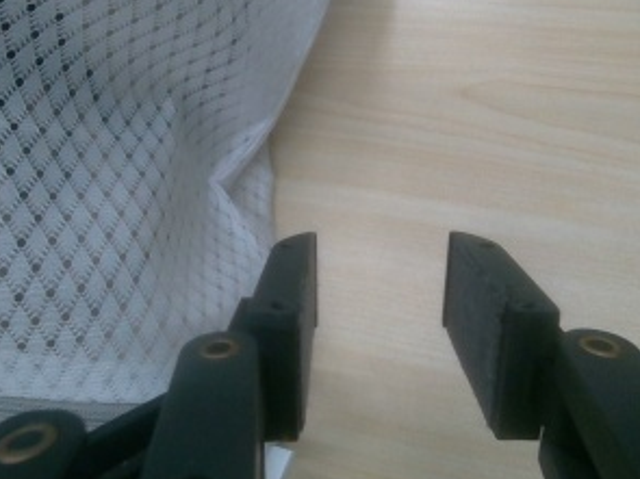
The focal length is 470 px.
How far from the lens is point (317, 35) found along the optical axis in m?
0.22

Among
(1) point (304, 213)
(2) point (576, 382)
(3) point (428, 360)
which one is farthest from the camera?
(1) point (304, 213)

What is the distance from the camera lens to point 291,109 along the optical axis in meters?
0.21

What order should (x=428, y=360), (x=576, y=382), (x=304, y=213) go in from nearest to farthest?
(x=576, y=382), (x=428, y=360), (x=304, y=213)

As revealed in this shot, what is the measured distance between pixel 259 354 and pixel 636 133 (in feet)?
0.58

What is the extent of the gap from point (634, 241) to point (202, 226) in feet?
0.54

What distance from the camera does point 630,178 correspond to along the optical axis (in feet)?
0.56

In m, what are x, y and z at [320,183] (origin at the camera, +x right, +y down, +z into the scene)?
(0.000, -0.023, 0.195)

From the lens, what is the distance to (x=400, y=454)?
155 millimetres

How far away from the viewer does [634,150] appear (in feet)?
0.57

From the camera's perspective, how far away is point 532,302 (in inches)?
2.87

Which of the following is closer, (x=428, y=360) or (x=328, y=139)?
(x=428, y=360)

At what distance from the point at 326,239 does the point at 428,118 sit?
0.213ft

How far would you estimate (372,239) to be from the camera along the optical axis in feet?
0.59

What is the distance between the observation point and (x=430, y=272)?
0.17m

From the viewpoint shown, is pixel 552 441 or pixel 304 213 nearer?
pixel 552 441

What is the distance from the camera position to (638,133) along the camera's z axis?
0.18 meters

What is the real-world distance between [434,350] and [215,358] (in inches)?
4.36

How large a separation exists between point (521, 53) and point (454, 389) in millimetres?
140

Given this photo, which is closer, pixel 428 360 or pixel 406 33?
pixel 428 360

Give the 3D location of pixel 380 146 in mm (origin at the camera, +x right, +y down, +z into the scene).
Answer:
(25, -38, 193)

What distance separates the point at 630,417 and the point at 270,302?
5.2 cm

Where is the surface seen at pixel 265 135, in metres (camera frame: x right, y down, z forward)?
(-0.023, -0.045, 0.205)
